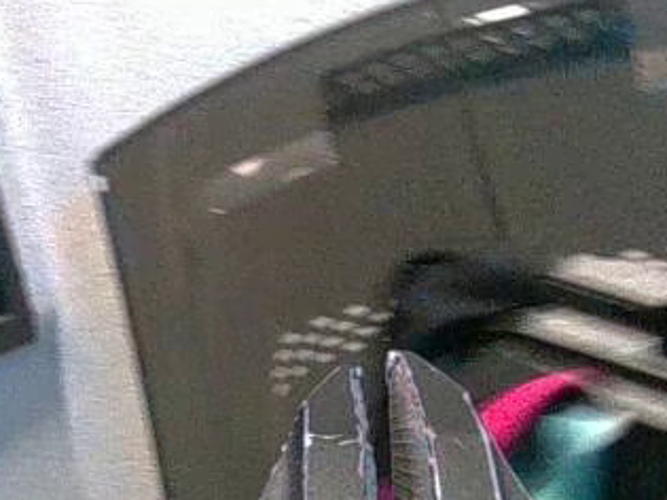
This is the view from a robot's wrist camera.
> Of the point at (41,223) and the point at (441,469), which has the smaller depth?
The point at (441,469) is closest.
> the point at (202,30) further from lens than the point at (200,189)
Yes
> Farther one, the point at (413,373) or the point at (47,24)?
The point at (47,24) is more distant.
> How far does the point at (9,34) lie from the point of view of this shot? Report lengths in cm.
The camera is 61.0 centimetres from the point at (9,34).
